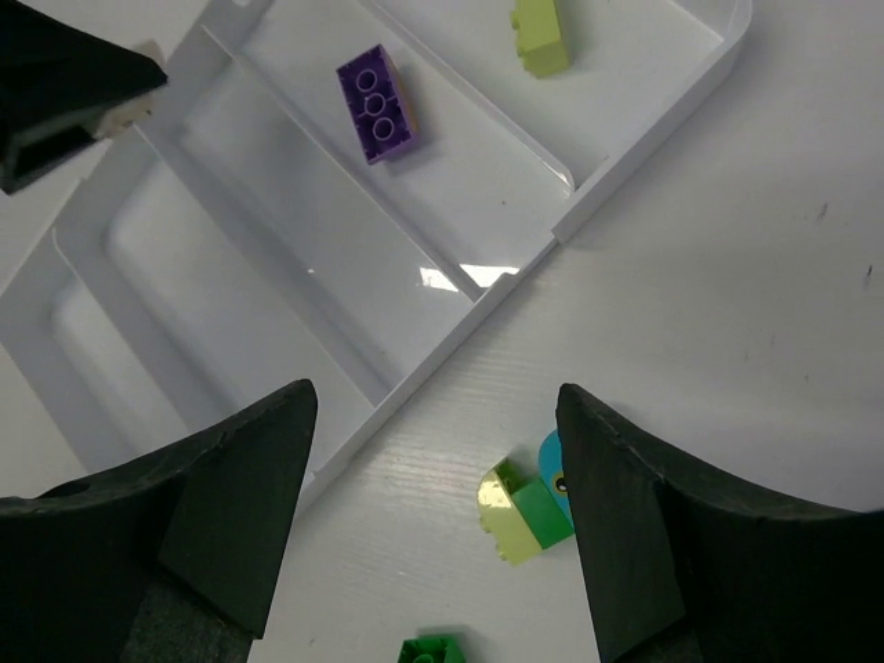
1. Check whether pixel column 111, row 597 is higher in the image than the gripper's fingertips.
no
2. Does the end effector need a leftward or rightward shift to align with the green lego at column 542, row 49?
right
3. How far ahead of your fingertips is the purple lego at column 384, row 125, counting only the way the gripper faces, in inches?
approximately 8.3 inches
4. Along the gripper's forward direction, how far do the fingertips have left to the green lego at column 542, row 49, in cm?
approximately 20.7 centimetres
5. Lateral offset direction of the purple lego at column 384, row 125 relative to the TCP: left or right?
left
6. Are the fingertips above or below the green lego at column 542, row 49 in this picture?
below
